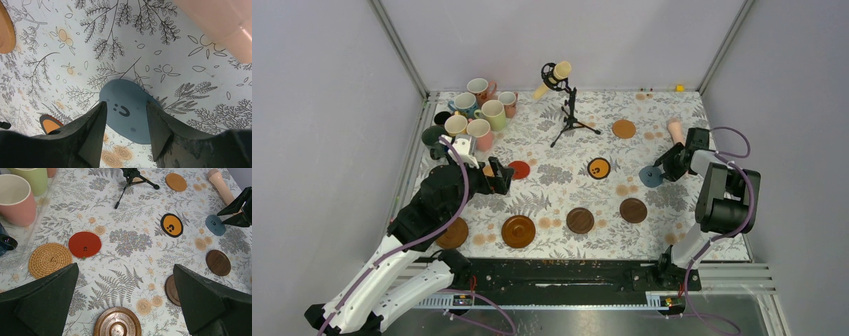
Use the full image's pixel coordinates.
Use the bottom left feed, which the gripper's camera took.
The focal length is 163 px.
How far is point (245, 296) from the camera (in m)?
0.077
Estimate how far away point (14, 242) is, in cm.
33.4
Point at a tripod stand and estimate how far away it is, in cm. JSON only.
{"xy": [131, 173], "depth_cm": 49.7}
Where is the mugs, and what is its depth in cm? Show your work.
Pixel: (11, 196)
Opposite edges: (7, 174), (11, 223)
Apparent size = √((11 − 7)² + (223 − 174)²) = 49 px
Real size ≈ 10.9 cm
Distance = focal length × real size ÷ apparent size = 163 × 10.9 ÷ 49 = 36.3 cm
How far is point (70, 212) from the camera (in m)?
0.465
